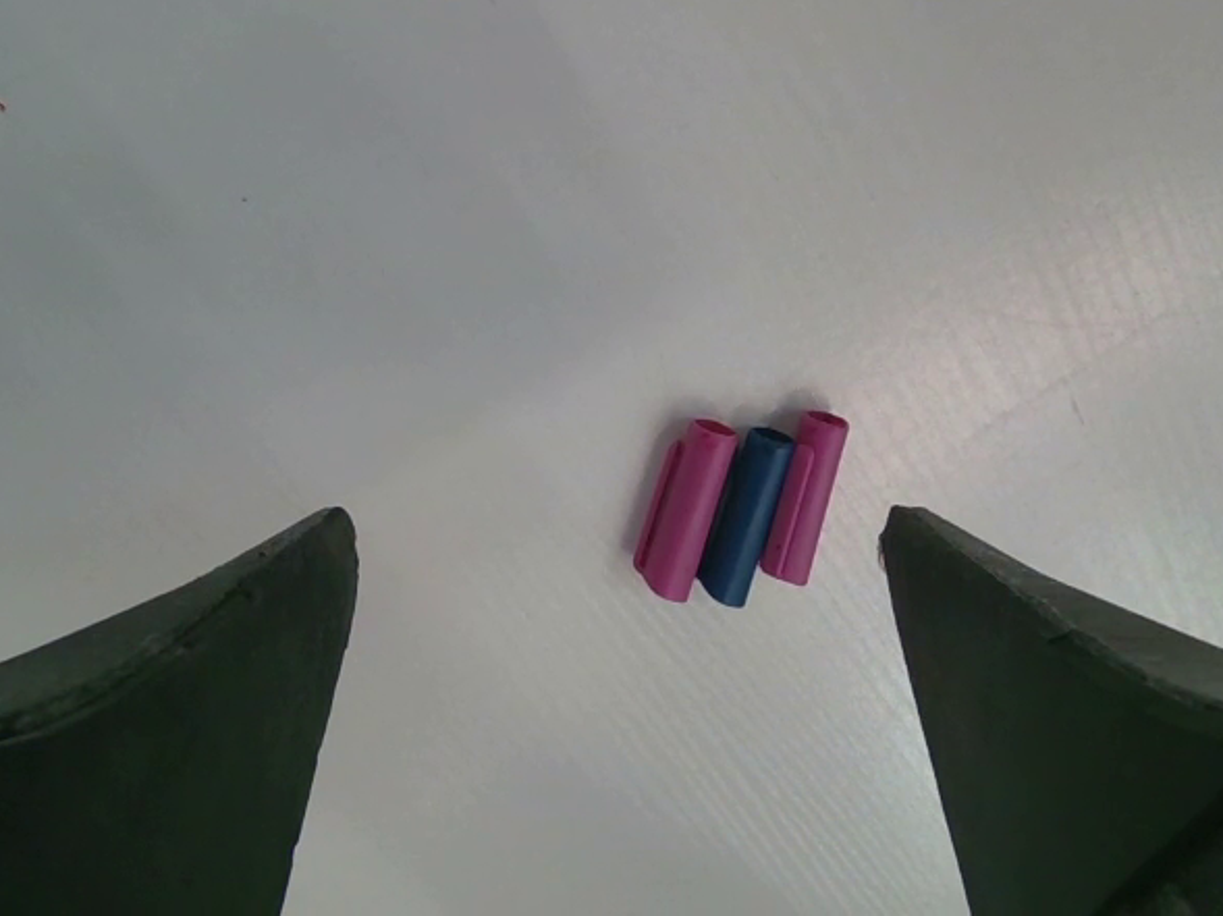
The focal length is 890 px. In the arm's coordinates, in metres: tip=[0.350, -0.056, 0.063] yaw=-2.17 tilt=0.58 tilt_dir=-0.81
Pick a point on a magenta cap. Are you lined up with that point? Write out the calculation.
Magenta cap: pixel (696, 460)
Where the gripper would land: (591, 426)
Gap right in the image ≈ 0.022 m
Gap up in the image ≈ -0.007 m
Image right, in the arm's axes = (cos(yaw), sin(yaw)) = (cos(-2.17), sin(-2.17)) = (-0.564, -0.826)
Image up, in the arm's axes = (-sin(yaw), cos(yaw)) = (0.826, -0.564)
Move = gap right × image right + gap up × image up = 0.022 × (-0.564, -0.826) + (-0.007) × (0.826, -0.564) = (-0.018, -0.014) m
New position = tip + move = (0.350, -0.056) + (-0.018, -0.014) = (0.332, -0.070) m
Length of the move = √((-0.018)² + (-0.014)²) = 0.023 m
Lined up (within 0.02 m)? 0.023 ≥ 0.02, so no
